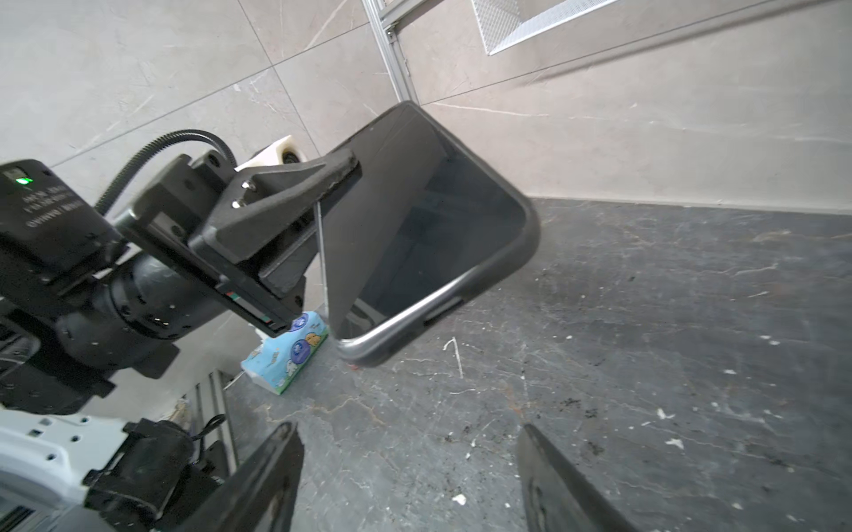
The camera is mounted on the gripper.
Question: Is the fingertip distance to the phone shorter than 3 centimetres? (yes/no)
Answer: no

